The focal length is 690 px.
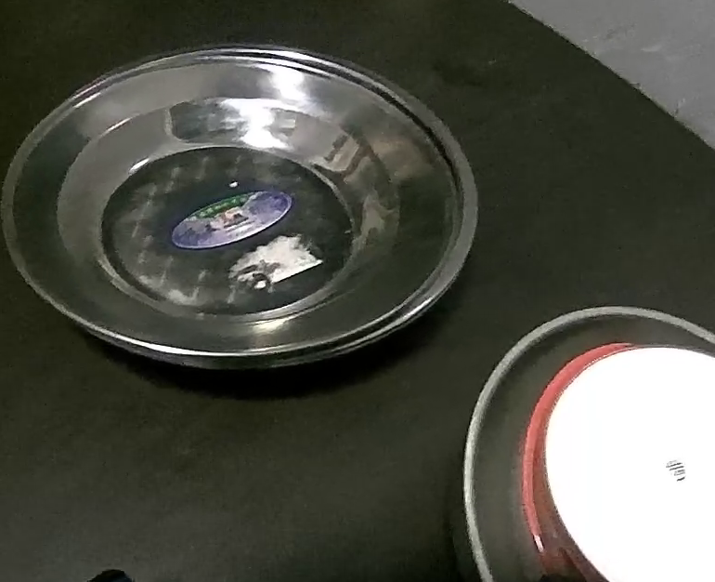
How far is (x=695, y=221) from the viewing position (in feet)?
1.064

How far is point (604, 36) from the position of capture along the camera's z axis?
409 millimetres

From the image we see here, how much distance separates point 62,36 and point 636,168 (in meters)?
0.313

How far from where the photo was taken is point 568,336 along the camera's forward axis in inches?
7.42

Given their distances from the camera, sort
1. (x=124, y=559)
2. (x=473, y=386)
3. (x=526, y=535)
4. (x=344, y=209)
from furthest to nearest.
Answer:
1. (x=344, y=209)
2. (x=473, y=386)
3. (x=124, y=559)
4. (x=526, y=535)

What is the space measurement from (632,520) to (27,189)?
21.3 cm

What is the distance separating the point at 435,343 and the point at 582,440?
9.3 centimetres

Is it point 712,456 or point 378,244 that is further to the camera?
point 378,244

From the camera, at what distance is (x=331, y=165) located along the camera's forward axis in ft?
0.907

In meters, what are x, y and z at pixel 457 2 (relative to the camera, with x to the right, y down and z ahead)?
(0.065, -0.191, 0.425)

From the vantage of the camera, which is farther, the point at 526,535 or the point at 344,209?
the point at 344,209

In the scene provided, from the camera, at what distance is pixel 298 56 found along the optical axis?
0.292 metres

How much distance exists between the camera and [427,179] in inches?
10.26

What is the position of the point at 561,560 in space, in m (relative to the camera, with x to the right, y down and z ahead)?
(0.046, 0.058, 0.140)

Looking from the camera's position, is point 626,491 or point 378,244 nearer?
point 626,491

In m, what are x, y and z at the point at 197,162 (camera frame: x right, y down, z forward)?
(-0.063, -0.053, 0.271)

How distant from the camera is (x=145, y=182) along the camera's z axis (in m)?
0.259

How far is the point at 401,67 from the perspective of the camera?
1.176ft

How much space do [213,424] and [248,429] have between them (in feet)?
0.037

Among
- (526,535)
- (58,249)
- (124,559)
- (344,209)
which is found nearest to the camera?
(526,535)

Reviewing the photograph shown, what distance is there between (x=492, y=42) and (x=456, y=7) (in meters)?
0.044

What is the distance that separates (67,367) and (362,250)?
0.366 ft

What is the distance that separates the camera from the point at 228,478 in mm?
200
